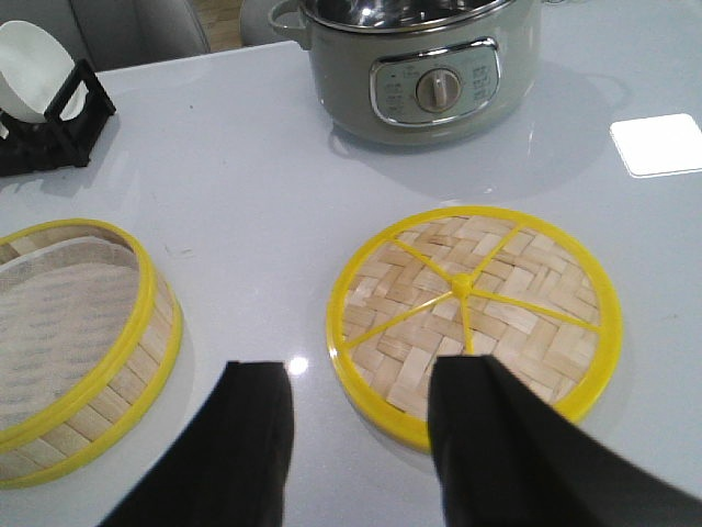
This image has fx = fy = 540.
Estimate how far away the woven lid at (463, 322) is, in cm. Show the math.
Physical size ≈ 21.6 cm
Edge pixels: (330, 349), (614, 293)
Size in the image = √((614 − 330)² + (349 − 293)²) = 289 px
Distance from the camera = focal length × physical size ÷ size in the image = 540 × 21.6 ÷ 289 = 40.4 cm
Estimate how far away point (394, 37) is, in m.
0.473
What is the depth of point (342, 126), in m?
0.588
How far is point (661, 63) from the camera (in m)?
0.605
